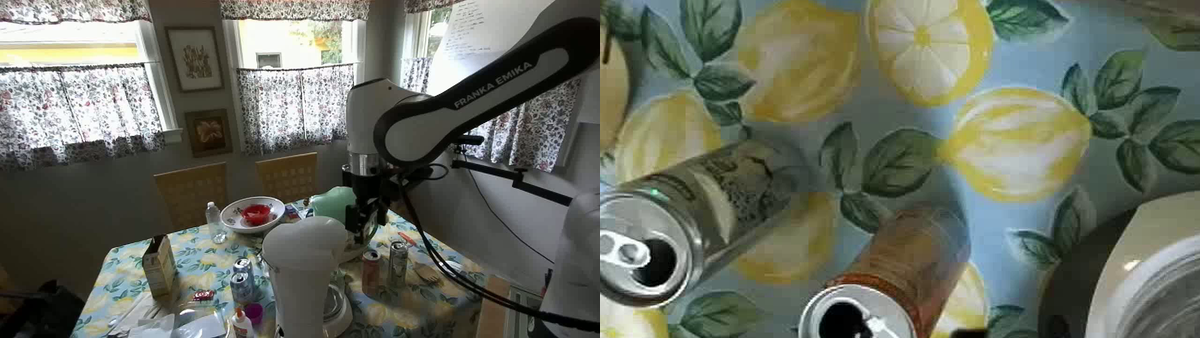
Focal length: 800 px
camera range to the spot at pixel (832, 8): 49.7 cm.
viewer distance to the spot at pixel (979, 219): 50.2 cm.
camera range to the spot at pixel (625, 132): 54.5 cm.
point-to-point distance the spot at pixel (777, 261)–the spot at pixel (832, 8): 16.3 cm.
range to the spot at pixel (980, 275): 50.9 cm.
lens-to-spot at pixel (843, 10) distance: 49.5 cm.
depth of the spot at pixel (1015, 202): 49.5 cm.
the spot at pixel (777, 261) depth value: 54.0 cm.
